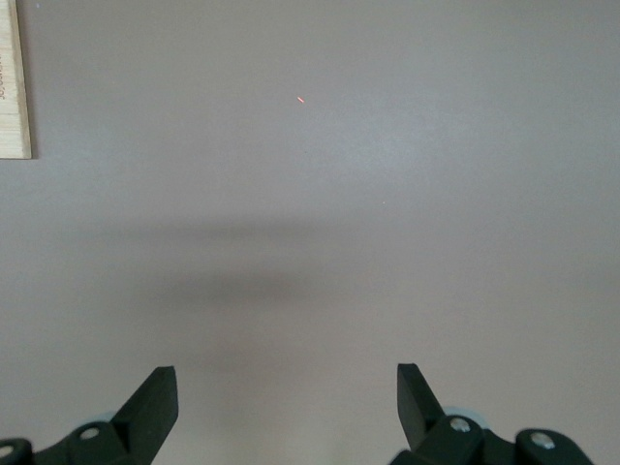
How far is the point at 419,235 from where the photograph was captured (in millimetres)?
569

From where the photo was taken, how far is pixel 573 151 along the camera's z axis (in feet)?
1.780

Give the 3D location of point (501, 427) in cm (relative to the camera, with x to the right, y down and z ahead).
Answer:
(31.1, 31.8, 61.0)

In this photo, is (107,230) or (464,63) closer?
(464,63)

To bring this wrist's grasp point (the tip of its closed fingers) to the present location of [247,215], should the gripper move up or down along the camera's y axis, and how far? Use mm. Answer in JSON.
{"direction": "up", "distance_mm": 88}

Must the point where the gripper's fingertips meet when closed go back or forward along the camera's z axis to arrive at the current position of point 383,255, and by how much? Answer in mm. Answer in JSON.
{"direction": "forward", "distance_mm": 411}

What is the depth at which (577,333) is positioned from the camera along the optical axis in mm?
583

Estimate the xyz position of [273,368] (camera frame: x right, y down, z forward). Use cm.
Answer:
(-6.3, 21.9, 60.8)

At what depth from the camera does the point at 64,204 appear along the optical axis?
57.9 cm

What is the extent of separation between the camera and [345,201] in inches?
22.22

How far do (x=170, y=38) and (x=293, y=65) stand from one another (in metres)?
0.183

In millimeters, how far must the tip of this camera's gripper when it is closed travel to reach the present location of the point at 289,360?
465

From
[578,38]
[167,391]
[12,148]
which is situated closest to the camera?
[167,391]

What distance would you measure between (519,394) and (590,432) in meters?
0.134

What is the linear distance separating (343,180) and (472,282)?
0.832 ft

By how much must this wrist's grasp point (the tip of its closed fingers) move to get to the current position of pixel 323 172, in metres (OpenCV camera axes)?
(0.027, -0.151, 0.396)

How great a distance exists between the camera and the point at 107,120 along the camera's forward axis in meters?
0.558

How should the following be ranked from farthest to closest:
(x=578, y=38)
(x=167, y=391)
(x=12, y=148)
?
(x=12, y=148) → (x=578, y=38) → (x=167, y=391)

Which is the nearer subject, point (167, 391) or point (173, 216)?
point (167, 391)

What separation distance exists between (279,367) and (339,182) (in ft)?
1.023

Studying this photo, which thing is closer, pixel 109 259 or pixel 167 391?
pixel 167 391

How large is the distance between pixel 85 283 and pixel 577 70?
2.643ft

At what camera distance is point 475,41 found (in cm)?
52.5

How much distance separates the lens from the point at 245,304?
1.947ft

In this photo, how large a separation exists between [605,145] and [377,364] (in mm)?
472

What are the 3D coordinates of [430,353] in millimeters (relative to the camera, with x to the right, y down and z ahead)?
(189, 190, 595)

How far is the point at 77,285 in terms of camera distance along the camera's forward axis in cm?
59.7
